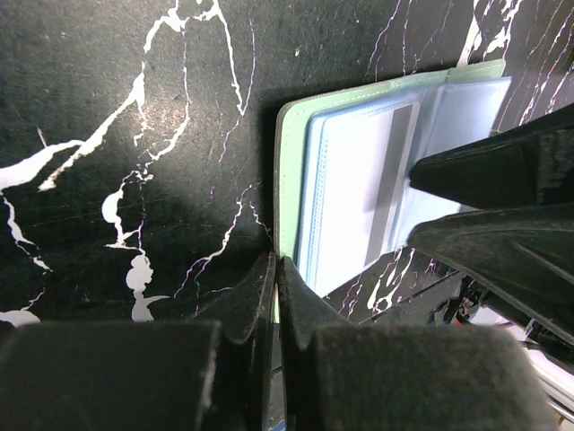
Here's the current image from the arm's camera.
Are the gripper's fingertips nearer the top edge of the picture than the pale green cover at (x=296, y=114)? No
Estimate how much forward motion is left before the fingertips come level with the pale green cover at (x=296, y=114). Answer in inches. 0.7 inches
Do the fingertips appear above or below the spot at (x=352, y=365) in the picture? Above
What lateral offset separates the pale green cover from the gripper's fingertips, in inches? Right: 0.3 inches
